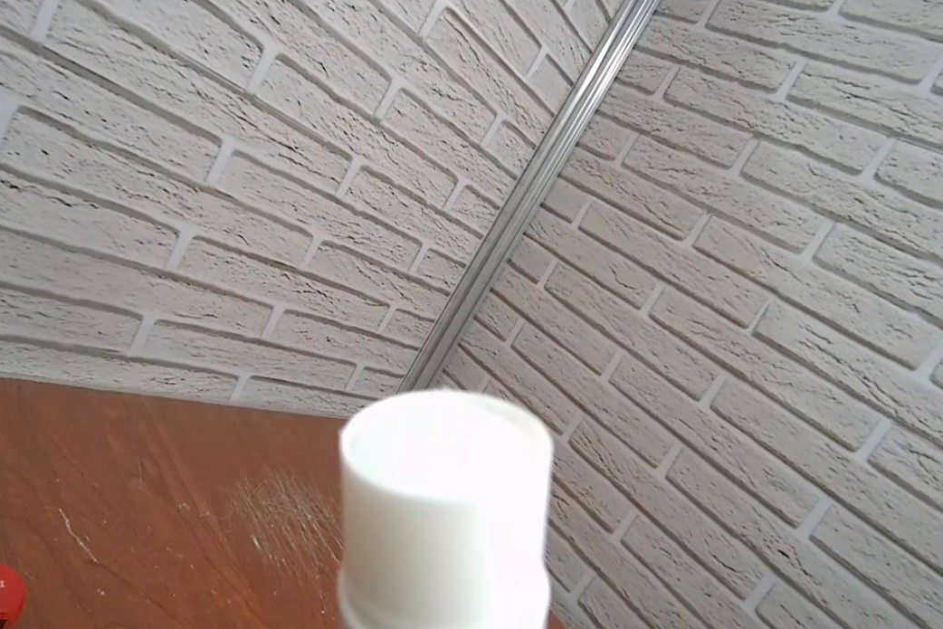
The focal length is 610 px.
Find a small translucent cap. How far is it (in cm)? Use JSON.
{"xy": [448, 456], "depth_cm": 6.5}
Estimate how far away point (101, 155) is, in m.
0.534
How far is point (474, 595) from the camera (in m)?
0.063
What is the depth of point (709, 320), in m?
0.720
